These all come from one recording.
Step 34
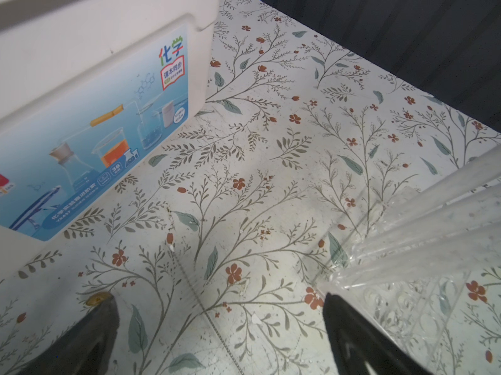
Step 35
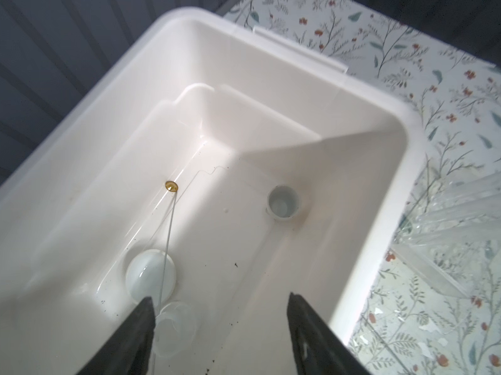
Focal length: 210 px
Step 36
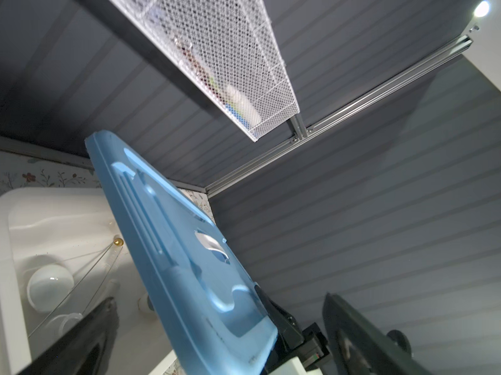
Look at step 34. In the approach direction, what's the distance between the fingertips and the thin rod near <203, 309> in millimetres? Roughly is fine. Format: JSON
{"result_mm": 57}
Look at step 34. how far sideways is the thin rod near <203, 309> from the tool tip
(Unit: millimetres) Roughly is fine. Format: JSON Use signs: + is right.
{"right_mm": -14}
